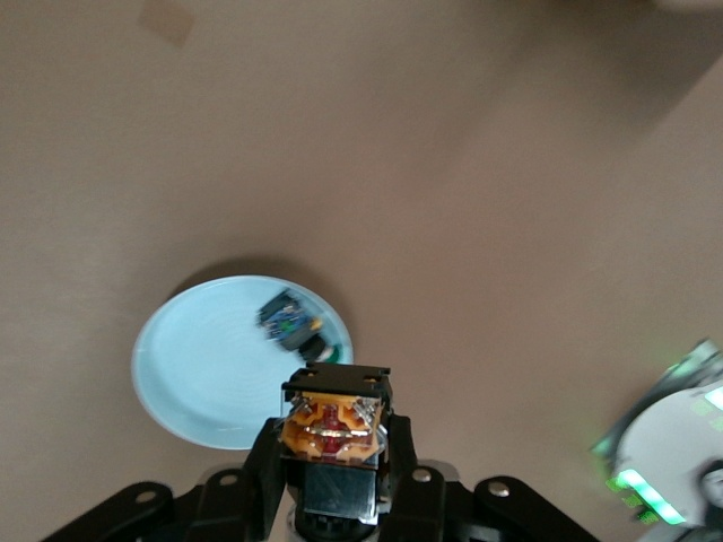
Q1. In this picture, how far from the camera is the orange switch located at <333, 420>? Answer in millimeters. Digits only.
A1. 141

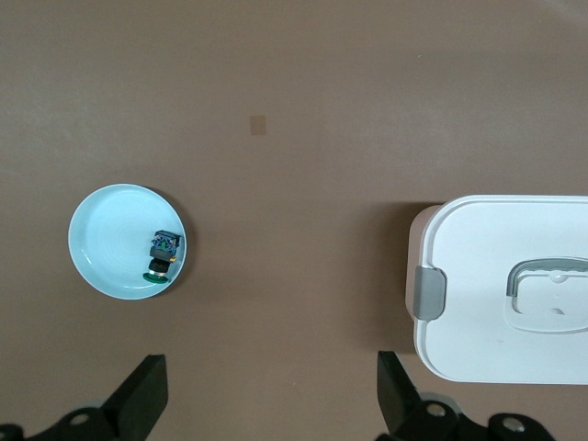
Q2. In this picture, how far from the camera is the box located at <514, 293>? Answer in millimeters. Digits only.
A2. 432

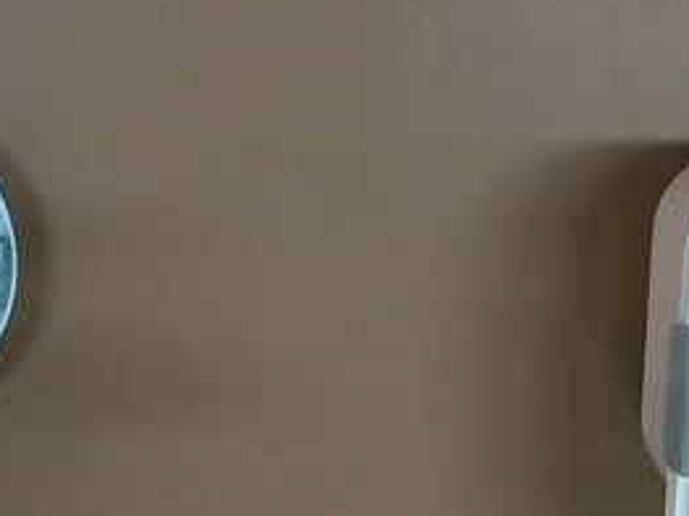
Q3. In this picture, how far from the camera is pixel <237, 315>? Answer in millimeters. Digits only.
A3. 583

